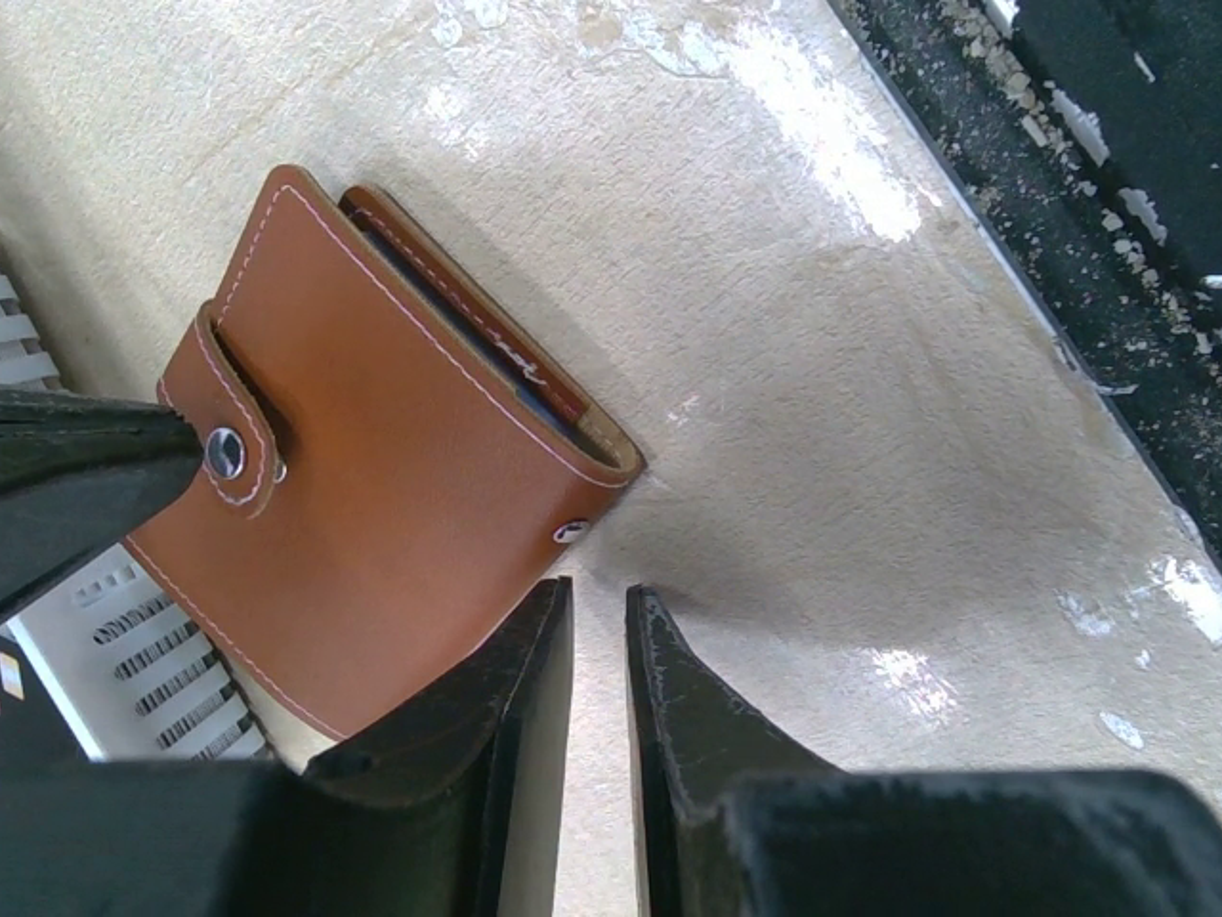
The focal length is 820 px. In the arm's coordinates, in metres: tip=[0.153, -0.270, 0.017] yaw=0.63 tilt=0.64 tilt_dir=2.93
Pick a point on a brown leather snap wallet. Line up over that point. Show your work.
Brown leather snap wallet: at (417, 457)
Where the gripper would land: (618, 579)
Error right in the picture ≈ -0.032 m
Error up in the picture ≈ 0.024 m
Picture right, in the arm's axes = (cos(yaw), sin(yaw)) = (cos(0.63), sin(0.63)) = (0.808, 0.589)
Picture up, in the arm's axes = (-sin(yaw), cos(yaw)) = (-0.589, 0.808)
Move = error right × picture right + error up × picture up = -0.032 × (0.808, 0.589) + 0.024 × (-0.589, 0.808) = (-0.040, 0.001) m
Target = tip + move = (0.153, -0.270) + (-0.040, 0.001) = (0.113, -0.269) m
Distance to move = √((-0.040)² + 0.001²) = 0.040 m
Lined up already (within 0.02 m)? 0.040 ≥ 0.02, so no
